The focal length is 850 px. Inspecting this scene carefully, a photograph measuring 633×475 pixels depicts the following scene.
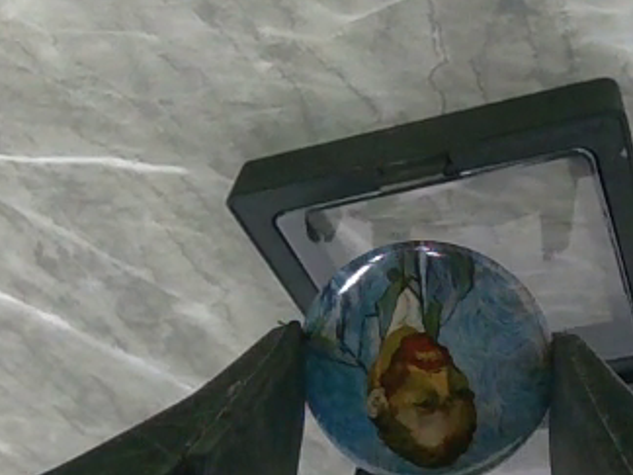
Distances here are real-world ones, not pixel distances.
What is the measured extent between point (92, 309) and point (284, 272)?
57 mm

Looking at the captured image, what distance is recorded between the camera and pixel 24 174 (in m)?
0.17

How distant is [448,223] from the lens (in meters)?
0.15

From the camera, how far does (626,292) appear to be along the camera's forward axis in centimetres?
15.7

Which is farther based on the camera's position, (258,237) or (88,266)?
(88,266)

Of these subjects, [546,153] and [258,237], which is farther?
[258,237]

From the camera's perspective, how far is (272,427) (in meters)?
0.12

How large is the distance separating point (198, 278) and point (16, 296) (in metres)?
0.04

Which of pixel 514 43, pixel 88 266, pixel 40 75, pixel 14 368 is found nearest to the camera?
pixel 514 43

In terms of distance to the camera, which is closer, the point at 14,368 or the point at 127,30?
the point at 127,30

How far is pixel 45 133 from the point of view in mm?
161

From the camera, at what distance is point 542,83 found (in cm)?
13.5

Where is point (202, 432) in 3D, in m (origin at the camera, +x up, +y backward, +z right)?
(-0.022, -0.098, -0.012)

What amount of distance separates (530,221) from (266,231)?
1.87 inches

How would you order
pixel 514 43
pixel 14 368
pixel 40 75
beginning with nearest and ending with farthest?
1. pixel 514 43
2. pixel 40 75
3. pixel 14 368

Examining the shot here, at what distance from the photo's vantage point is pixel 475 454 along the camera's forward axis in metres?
0.13

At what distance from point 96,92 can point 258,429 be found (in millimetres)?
70

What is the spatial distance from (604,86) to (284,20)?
52 mm

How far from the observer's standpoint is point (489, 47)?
0.433 feet

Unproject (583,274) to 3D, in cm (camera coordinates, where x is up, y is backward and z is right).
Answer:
(-0.7, -15.8, 5.2)

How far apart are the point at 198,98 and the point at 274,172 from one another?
0.058ft

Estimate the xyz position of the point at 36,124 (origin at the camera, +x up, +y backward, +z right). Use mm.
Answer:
(20, -160, -48)

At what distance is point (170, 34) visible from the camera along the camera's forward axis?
14.1cm
